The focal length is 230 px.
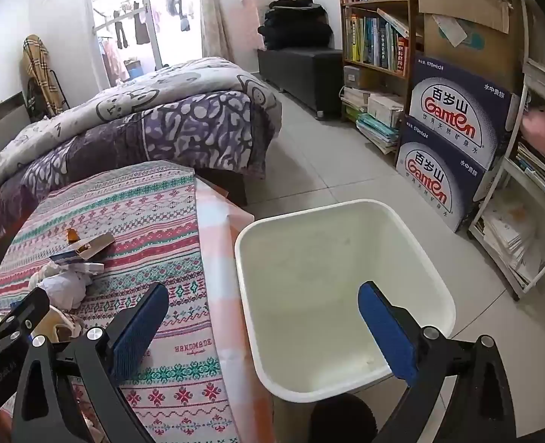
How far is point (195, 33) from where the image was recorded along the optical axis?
1.783 metres

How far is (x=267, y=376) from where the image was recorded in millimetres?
172

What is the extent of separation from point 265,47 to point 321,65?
34.58 inches

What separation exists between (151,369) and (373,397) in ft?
1.367

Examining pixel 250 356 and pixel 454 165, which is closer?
pixel 250 356

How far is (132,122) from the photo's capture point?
0.476 metres

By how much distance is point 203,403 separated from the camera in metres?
0.152

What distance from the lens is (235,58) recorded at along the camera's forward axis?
6.538ft

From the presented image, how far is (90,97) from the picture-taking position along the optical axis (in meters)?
1.747

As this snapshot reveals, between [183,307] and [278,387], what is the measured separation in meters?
0.129

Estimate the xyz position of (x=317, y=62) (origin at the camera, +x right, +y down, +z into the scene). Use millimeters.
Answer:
(230, -784, 949)

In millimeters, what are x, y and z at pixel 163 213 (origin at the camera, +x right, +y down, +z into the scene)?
(-169, -13, 336)

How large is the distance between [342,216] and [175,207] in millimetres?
256

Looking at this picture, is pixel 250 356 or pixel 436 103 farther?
pixel 436 103

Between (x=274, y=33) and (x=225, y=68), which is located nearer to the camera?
(x=225, y=68)

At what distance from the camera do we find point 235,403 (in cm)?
15.4

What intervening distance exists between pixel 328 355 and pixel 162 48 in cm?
288.9

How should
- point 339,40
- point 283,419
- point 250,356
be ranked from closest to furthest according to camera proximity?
point 250,356, point 283,419, point 339,40

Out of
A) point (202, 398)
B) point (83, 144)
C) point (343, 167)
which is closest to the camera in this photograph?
point (202, 398)

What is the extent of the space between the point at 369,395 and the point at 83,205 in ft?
2.296

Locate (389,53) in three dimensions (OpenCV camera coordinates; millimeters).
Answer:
(466, -652, 649)

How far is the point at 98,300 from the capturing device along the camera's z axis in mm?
228

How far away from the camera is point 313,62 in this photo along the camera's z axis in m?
0.950
